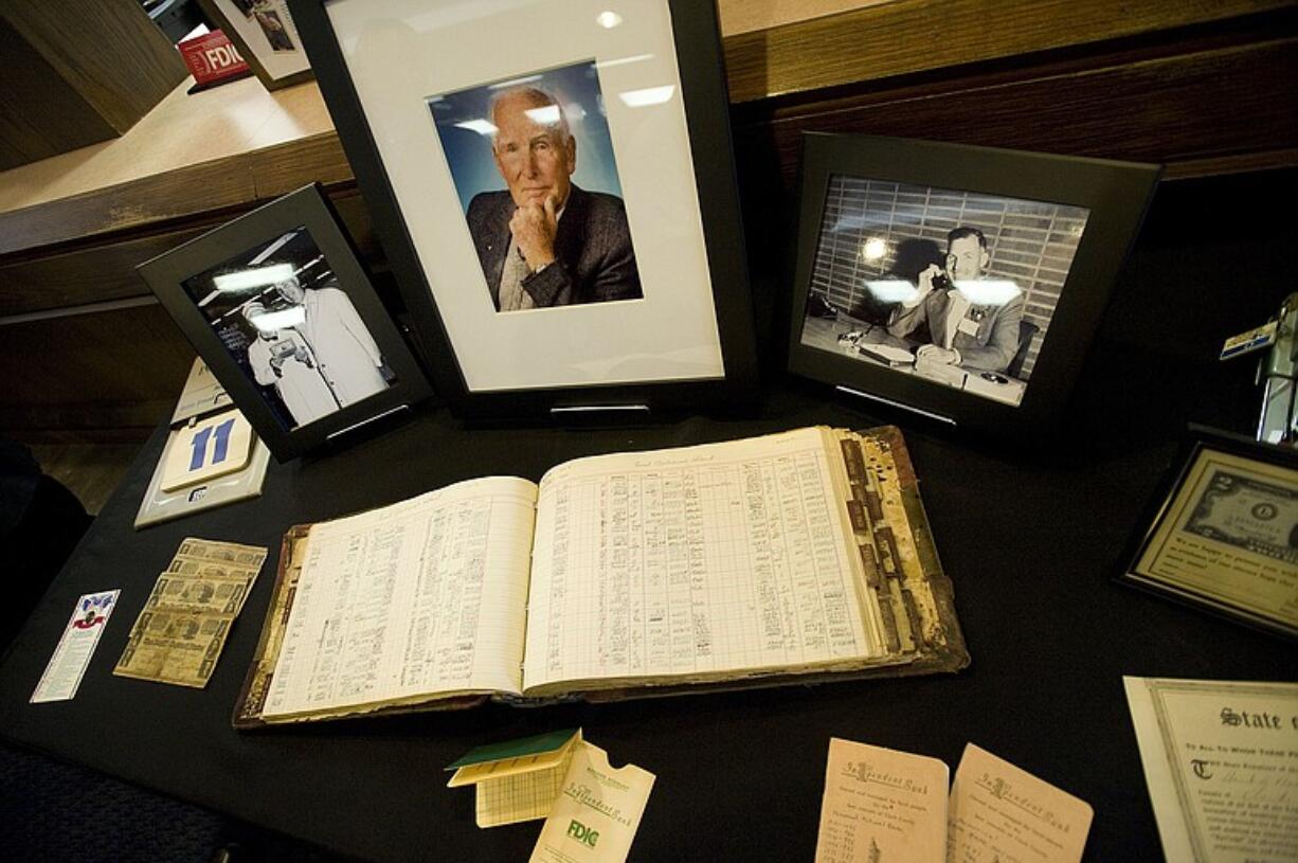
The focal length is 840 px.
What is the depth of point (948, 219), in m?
0.705
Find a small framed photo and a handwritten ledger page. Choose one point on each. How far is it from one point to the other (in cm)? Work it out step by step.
Small framed photo: pixel (955, 274), depth ≈ 71.7 cm
Handwritten ledger page: pixel (696, 565), depth ≈ 72.5 cm
Offset across the image ≈ 33.6 cm
Depth offset = 72.5 - 71.7 = 0.8 cm
Distance = √(offset across the image² + depth offset²) = √(33.6² + 0.8²) = 33.6 cm
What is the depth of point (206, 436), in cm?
105.4
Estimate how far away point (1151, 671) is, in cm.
63.1
